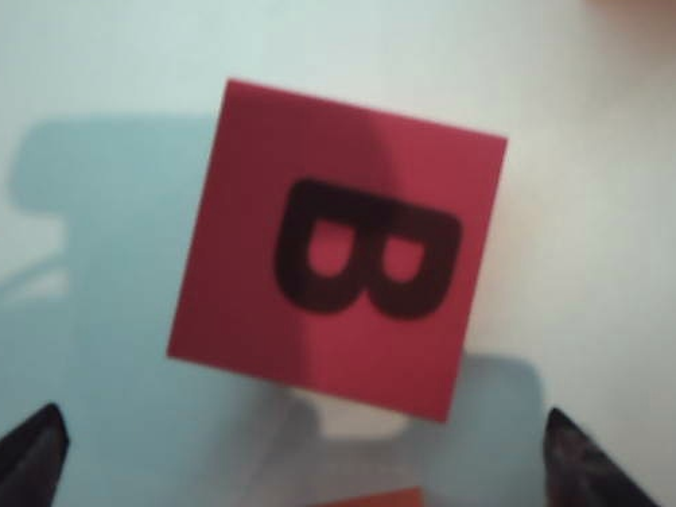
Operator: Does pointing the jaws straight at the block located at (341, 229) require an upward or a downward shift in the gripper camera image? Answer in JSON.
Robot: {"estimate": "up"}
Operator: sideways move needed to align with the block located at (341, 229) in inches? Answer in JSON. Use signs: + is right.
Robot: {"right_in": 0.2}
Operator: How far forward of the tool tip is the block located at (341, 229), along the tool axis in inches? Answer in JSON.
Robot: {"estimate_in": 1.1}
